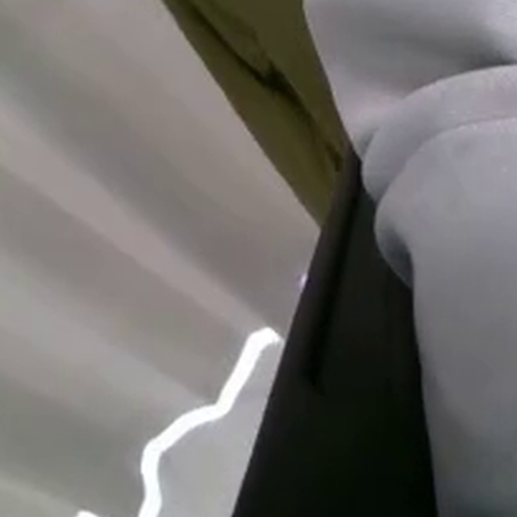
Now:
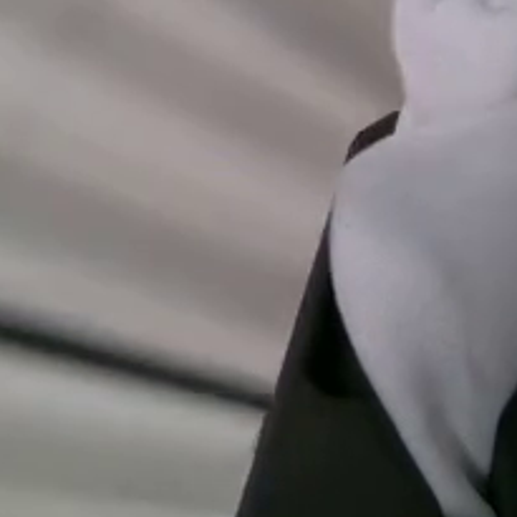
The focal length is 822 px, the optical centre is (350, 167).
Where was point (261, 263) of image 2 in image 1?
[25, 394]
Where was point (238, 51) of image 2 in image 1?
[47, 176]
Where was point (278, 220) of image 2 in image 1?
[53, 351]
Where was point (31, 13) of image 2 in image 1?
out of view
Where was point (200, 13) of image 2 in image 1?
[16, 134]
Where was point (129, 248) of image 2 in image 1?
out of view
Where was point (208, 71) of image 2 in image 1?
[11, 192]
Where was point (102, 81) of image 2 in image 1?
out of view
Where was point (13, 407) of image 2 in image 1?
out of view
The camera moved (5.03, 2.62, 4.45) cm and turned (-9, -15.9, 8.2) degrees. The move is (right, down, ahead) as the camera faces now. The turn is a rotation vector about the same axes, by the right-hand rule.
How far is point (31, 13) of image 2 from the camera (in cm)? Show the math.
In image 1: out of view, so can't triangulate
Estimated depth: about 91.1 cm
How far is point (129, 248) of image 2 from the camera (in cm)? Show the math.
In image 1: out of view, so can't triangulate
Estimated depth: about 112.0 cm
